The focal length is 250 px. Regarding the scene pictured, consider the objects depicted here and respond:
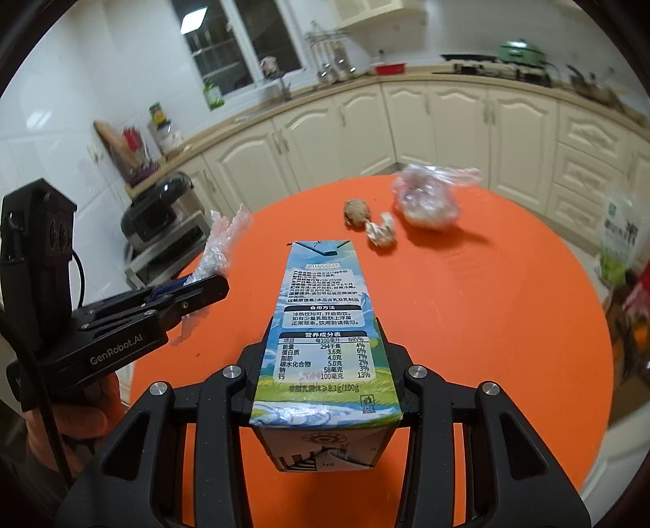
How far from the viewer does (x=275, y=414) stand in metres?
0.061

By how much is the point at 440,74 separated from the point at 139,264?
1.740m

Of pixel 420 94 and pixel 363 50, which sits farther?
pixel 363 50

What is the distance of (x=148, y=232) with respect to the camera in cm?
63.7

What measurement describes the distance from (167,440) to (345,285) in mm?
103

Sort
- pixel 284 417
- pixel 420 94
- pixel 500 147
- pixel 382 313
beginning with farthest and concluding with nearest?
pixel 420 94 → pixel 500 147 → pixel 382 313 → pixel 284 417

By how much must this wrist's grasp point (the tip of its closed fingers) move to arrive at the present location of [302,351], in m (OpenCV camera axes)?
(-0.008, -0.005, -0.046)

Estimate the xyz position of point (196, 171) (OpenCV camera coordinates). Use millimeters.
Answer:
(-677, -489, 1172)

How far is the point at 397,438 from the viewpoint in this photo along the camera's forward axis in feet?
0.426

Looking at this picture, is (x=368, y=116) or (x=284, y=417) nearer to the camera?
(x=284, y=417)

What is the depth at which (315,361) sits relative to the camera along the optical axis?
79mm

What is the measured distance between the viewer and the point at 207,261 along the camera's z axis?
0.169 meters

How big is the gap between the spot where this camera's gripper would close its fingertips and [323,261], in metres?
0.041

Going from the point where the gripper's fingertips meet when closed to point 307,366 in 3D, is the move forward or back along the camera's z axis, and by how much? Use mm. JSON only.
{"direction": "back", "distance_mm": 52}

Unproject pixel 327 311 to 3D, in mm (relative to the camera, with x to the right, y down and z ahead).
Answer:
(2, 21, 105)

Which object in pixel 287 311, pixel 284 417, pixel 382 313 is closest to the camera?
pixel 284 417

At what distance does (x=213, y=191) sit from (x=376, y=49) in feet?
6.469

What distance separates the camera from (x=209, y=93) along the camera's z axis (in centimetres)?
137.1

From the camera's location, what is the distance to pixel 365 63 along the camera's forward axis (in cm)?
178.9

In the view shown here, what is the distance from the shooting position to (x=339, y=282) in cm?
12.6

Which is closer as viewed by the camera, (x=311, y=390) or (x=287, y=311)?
(x=311, y=390)

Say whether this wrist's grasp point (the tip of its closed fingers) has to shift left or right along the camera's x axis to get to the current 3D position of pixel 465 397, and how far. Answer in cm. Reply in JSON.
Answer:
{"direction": "right", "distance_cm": 4.9}

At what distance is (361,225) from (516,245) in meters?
0.188

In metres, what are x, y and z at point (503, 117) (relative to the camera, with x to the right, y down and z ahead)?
(0.941, -0.747, 0.876)

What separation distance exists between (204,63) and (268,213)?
71.65 inches

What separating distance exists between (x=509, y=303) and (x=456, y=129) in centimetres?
147.4

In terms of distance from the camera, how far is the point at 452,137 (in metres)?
1.263
